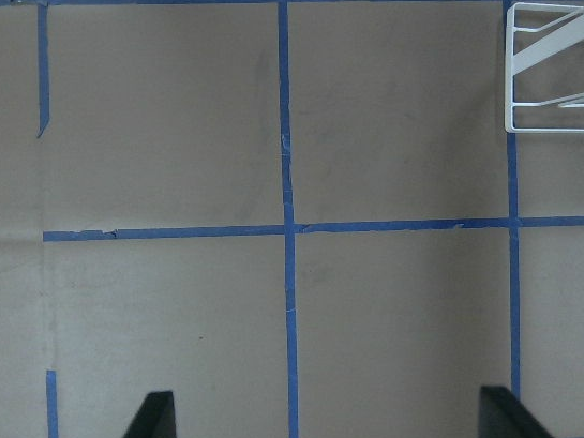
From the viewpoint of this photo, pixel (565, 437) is 21.4 in away.
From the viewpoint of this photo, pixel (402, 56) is 20.4 in away.
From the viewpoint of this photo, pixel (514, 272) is 21.1 in away.
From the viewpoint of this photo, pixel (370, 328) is 20.7 in away.
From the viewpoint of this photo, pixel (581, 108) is 21.0 in away.
